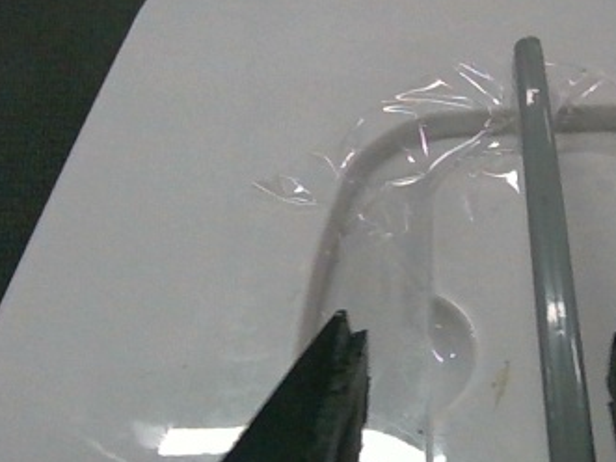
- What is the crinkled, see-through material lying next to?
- A grey rod
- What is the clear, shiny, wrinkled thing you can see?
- Thin clear plastic film
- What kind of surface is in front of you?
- It is a smooth, shiny white surface with a rounded, grey-looking outline on it.
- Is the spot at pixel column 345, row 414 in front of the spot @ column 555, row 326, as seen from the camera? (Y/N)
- Y
